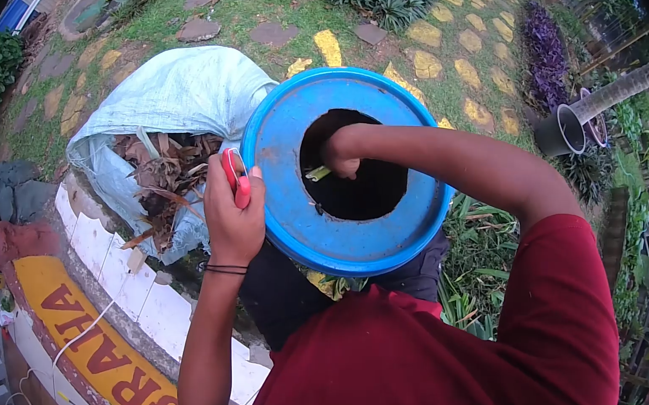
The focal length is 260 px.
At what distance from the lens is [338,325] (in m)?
0.38

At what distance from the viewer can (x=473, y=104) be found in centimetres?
134.5

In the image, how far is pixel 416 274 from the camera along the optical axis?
556mm

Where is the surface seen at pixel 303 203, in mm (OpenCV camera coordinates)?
(-27, 1, 328)

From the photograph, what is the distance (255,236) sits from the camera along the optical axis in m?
0.29

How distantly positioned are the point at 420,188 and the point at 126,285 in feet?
3.86

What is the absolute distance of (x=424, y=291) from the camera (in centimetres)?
54.0

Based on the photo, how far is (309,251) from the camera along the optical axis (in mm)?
308

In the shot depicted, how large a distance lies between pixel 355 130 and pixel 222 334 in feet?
1.05

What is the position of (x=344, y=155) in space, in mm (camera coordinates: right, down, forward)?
(28, -64, 346)

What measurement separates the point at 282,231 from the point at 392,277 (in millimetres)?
367

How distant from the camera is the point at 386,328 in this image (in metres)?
0.31

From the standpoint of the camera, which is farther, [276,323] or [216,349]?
[276,323]

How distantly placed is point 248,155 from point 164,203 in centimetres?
36.5

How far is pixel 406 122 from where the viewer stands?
38.4 cm

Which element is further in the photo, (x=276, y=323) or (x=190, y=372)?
(x=276, y=323)

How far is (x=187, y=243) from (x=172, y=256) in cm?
6.9

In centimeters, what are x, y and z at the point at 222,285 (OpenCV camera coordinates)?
(-12.3, 9.8, 28.2)

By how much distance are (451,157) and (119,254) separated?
1233 millimetres

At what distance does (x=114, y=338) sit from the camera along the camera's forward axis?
73.5 centimetres
